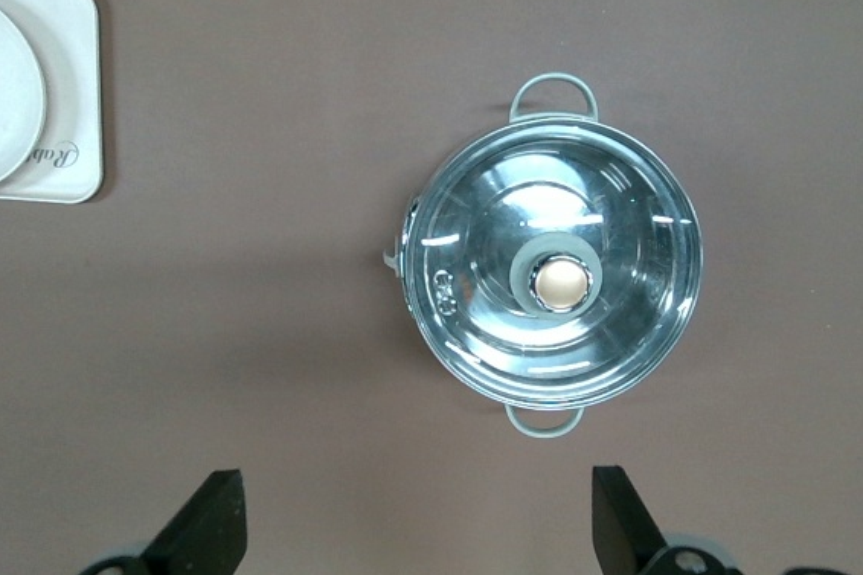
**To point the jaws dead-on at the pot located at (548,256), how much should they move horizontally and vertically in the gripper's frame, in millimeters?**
The sideways and vertical offset from the gripper's axis to the pot located at (548,256) is 79 millimeters to the right and 33 millimeters up.

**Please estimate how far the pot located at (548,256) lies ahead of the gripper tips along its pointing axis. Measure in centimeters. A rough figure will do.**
Approx. 27 centimeters.

